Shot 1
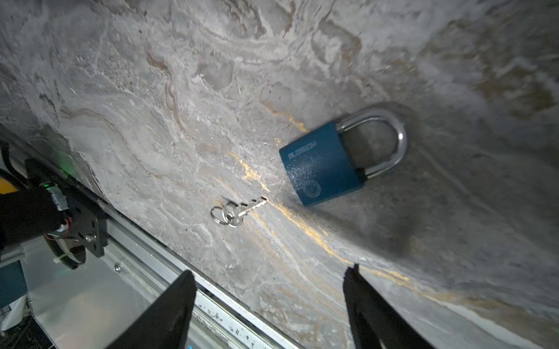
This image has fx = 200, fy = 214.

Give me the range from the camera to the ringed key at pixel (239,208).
approximately 15.4 cm

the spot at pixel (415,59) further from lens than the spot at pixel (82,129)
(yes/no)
no

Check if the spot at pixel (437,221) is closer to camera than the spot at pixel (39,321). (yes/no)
yes

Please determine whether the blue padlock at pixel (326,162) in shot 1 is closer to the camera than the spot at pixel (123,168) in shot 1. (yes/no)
yes

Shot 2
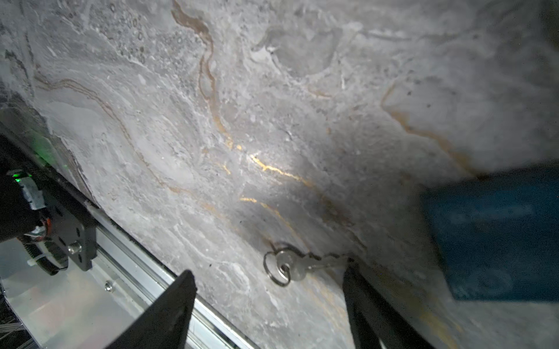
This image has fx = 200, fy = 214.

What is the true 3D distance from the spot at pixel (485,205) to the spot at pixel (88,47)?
approximately 22.6 cm

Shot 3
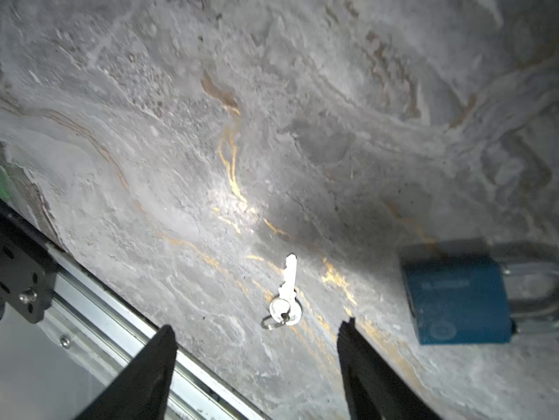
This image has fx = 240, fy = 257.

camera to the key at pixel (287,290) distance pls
approximately 14.5 cm

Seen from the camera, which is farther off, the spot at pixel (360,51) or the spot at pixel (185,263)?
the spot at pixel (185,263)

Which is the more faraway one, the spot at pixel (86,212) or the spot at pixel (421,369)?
the spot at pixel (86,212)

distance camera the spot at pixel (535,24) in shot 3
approximately 9.6 cm

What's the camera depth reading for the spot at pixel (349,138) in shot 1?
approximately 11.0 cm

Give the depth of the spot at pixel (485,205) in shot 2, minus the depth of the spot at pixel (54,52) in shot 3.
-8.5 cm

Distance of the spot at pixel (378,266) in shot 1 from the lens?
approximately 11.8 cm

